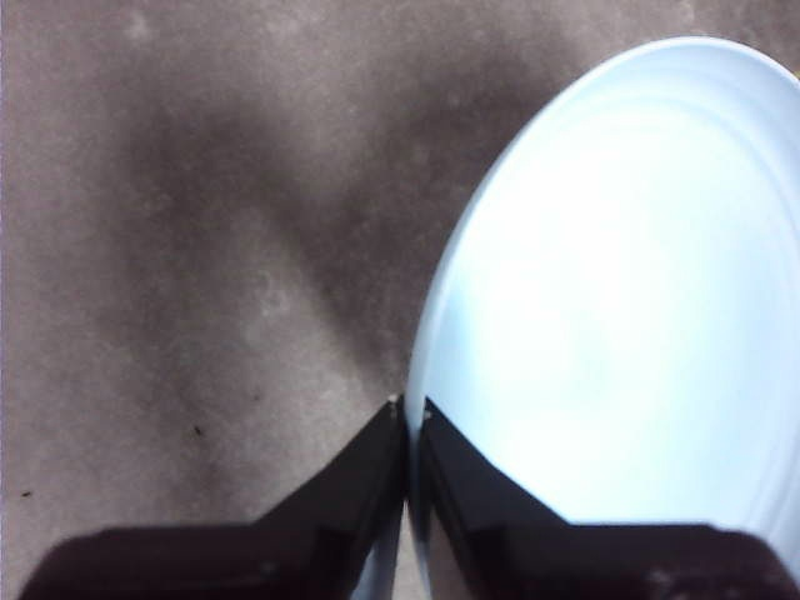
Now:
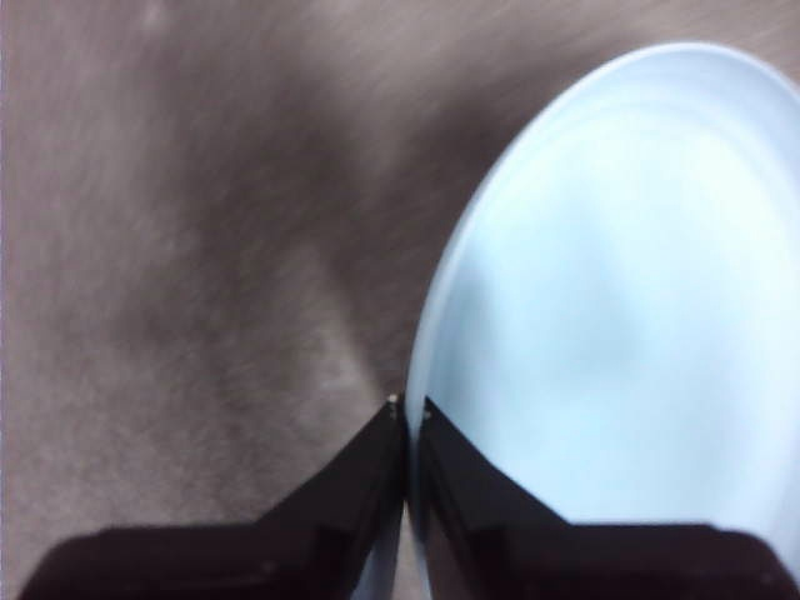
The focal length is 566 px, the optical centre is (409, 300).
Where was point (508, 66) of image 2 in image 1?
[414, 82]
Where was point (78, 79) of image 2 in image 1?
[77, 75]
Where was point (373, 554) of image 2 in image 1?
on the gripper
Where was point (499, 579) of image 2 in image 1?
on the gripper
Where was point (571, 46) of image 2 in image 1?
[462, 69]
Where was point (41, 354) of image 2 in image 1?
[44, 286]
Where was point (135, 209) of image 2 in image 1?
[122, 177]
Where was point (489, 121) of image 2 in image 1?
[400, 121]
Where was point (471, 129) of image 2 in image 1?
[386, 126]
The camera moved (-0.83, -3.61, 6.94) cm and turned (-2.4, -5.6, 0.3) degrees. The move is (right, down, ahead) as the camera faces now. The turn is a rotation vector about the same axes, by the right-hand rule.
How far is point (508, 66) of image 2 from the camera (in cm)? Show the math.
Match in image 1: (414, 82)
Lens distortion: small
Without the rotation = (414, 82) rotated by (2.4, 5.6, -0.3) degrees = (469, 53)
Parallax in x = 469 − 508 = -39 px
Pixels from centre = 469 − 409 = 60 px
Depth = (focal length × move right − pixels from centre × move ahead) / parallax = (566 × (-0.83) − 60 × 6.94) / (-39) = (-469.78 − 416.4) / (-39) = -886.18 / (-39) = 22.7 cm
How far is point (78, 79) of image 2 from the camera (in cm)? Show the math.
Match in image 1: (77, 75)
Lens distortion: small
Without the rotation = (77, 75) rotated by (2.4, 5.6, -0.3) degrees = (142, 61)
Parallax in x = 142 − 78 = 64 px
Pixels from centre = 142 − 409 = -267 px
Depth = (focal length × move right − pixels from centre × move ahead) / parallax = (566 × (-0.83) − (-267) × 6.94) / 64 = (-469.78 − (-1852.98)) / 64 = 1383.2 / 64 = 21.6 cm
